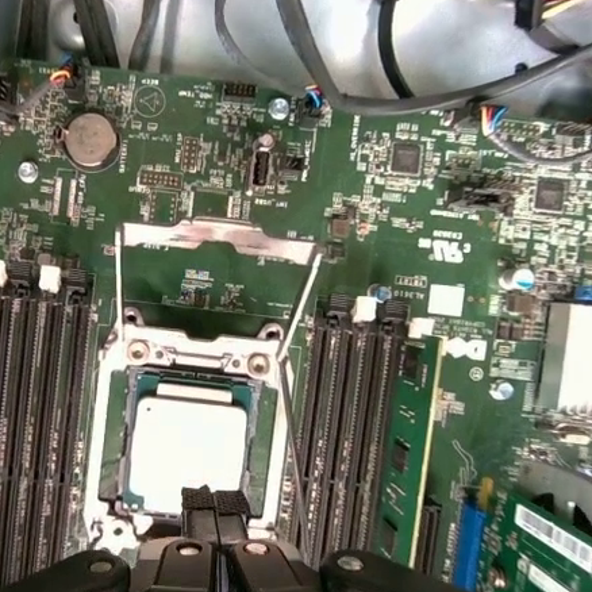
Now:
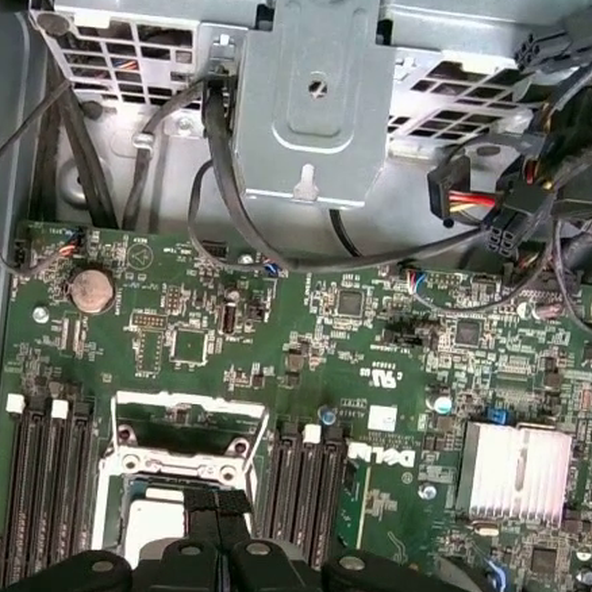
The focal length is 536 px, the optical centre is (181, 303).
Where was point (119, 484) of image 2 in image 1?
[124, 382]
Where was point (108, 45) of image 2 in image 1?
out of view
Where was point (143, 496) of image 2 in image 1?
[154, 393]
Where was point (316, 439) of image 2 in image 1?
[370, 316]
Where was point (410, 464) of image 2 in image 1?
[480, 356]
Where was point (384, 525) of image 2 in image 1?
[448, 431]
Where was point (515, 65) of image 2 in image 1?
out of view
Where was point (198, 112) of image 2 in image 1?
out of view
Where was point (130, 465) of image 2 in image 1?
[137, 355]
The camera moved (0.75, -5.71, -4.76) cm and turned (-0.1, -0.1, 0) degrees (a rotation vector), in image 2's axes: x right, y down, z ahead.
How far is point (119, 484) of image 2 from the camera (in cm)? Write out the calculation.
Same point in image 1: (124, 382)
Lens distortion: small
Corrected for the turn = (124, 382) rotated by (0.1, 0.1, 0) degrees = (125, 381)
Shift in y = 381 - 484 = -103 px
Pixels from centre = 381 - 303 = 78 px
Depth = (focal length · move down - pixels from centre · move ahead) / shift = (536 · (-5.71) - 78 · (-4.76)) / (-103) = (-3060.56 - (-371.28)) / (-103) = -2689.28 / (-103) = 26.1 cm
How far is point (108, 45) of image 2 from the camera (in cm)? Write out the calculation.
Same point in image 1: out of view, so can't triangulate
Estimated depth ≈ 19.9 cm
